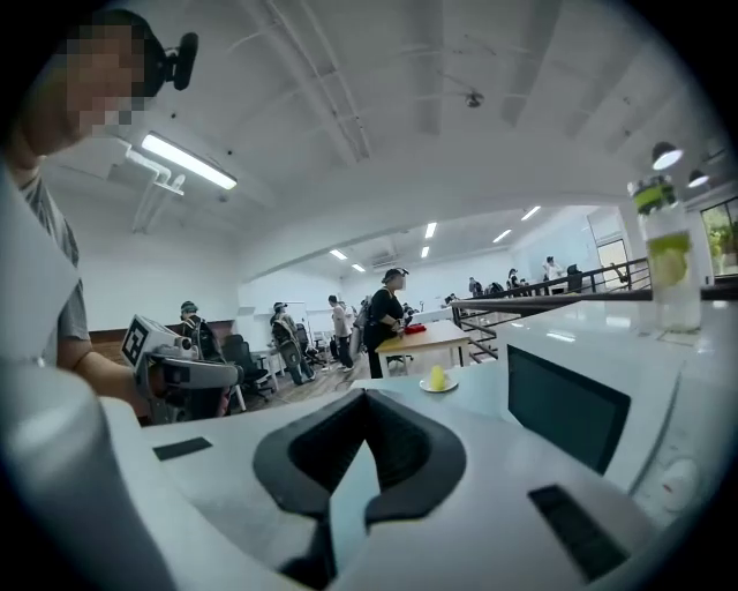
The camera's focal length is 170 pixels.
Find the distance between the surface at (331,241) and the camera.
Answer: ~2.36m.
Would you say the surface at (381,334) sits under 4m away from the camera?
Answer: Yes.
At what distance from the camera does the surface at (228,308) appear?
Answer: ~2.56m.
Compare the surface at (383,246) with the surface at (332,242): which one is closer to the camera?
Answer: The surface at (332,242).
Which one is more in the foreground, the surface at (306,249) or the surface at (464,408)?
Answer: The surface at (464,408).
